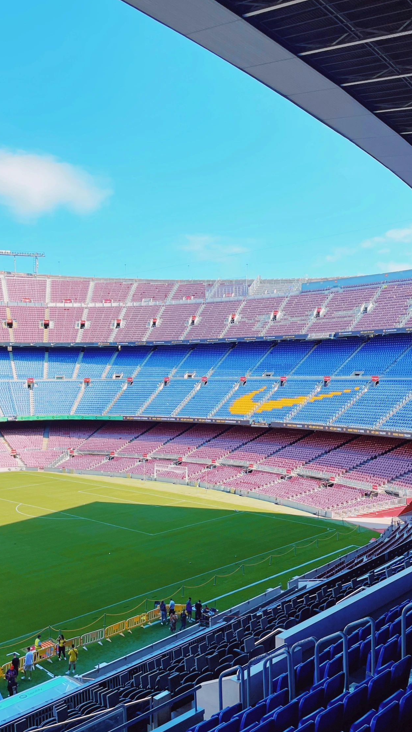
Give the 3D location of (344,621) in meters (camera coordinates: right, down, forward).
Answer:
(2.50, 4.62, 10.60)

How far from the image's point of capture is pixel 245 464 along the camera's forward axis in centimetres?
4883

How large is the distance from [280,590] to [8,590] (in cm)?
1157

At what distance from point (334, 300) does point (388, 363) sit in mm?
10810

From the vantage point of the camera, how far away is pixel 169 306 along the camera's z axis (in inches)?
2757

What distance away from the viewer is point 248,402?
5432cm

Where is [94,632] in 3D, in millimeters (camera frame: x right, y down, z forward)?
(-3911, 9346, 20467)

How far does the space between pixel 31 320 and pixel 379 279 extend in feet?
127

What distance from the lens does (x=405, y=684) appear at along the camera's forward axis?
325 inches

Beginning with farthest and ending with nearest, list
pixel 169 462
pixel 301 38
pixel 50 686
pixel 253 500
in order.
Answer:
pixel 169 462 > pixel 253 500 > pixel 50 686 > pixel 301 38

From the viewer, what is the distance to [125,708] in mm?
9722

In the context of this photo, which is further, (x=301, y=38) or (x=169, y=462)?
(x=169, y=462)

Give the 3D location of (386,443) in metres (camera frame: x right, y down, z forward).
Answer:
(13.81, 5.94, 45.17)

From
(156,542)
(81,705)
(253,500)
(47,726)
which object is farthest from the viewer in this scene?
(253,500)

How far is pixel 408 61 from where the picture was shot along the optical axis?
6.73m

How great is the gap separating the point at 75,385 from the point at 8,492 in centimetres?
2170

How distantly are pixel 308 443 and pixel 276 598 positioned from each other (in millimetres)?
29697

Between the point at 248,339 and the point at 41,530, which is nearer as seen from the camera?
the point at 41,530

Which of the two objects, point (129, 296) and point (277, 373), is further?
point (129, 296)

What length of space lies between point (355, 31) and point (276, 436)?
47.3 meters

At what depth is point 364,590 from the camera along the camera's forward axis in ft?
40.9

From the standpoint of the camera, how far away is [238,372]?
59.8 metres

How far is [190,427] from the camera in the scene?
59.0 metres
